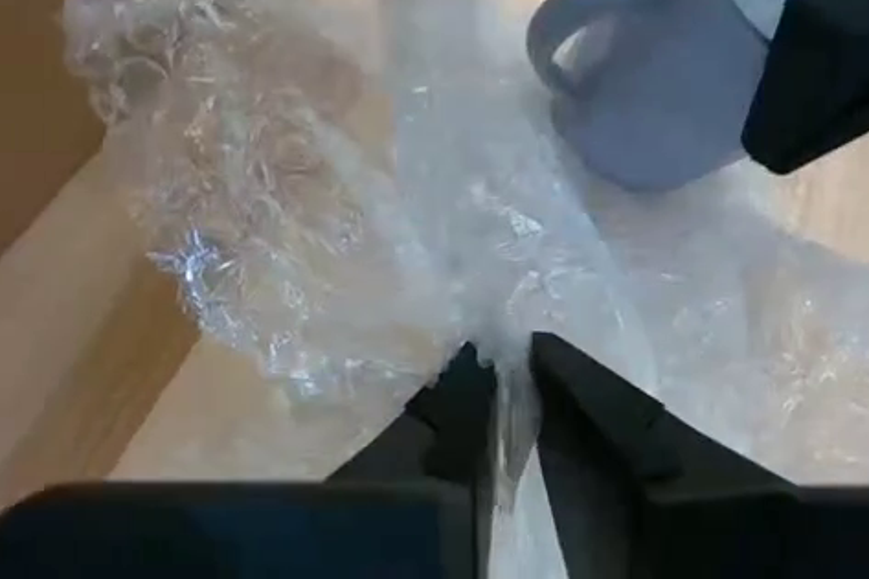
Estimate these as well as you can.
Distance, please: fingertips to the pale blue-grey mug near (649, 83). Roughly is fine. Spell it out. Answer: twelve centimetres
